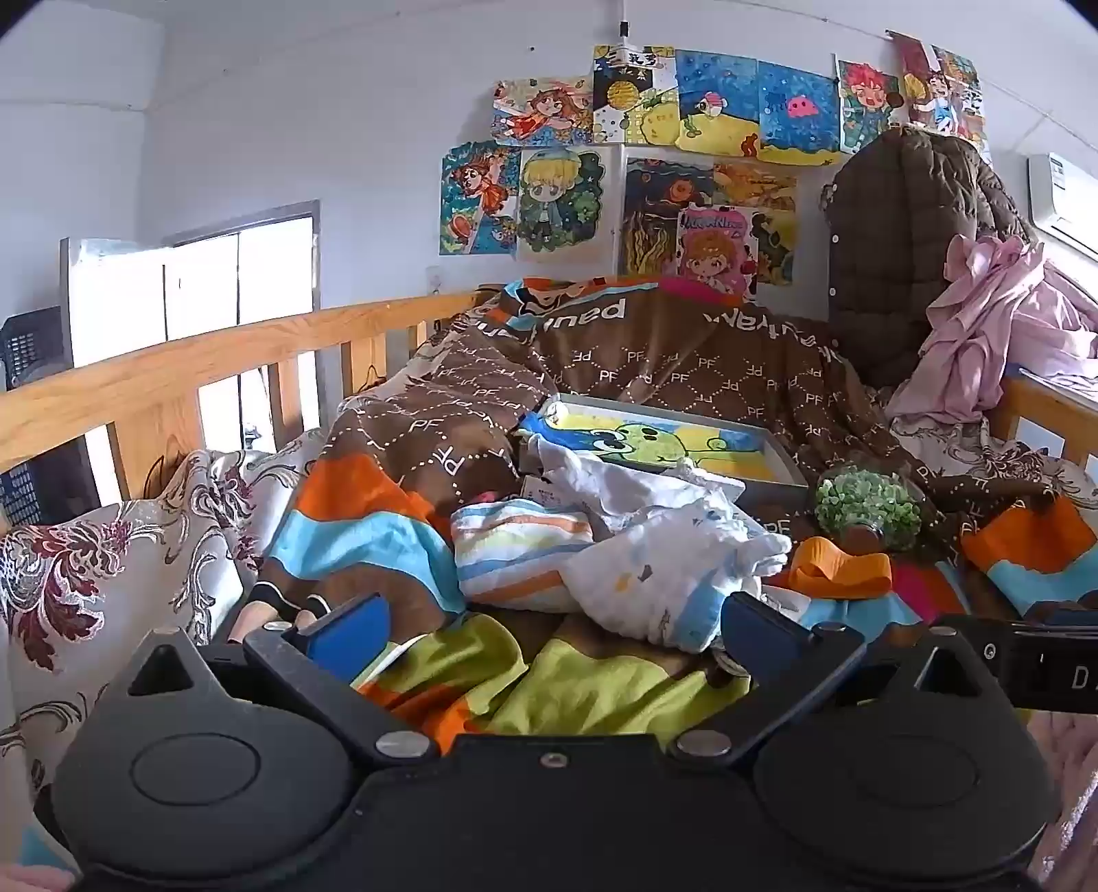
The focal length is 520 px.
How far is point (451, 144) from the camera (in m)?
1.35
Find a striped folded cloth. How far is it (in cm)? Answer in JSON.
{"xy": [515, 549], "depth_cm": 37.5}
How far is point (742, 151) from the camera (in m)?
1.22
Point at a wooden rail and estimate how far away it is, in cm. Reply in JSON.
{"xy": [206, 371], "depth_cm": 44.7}
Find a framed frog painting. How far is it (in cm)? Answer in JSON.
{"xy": [659, 443], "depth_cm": 74.7}
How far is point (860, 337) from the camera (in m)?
0.99
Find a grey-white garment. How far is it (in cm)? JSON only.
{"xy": [618, 481], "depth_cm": 44.6}
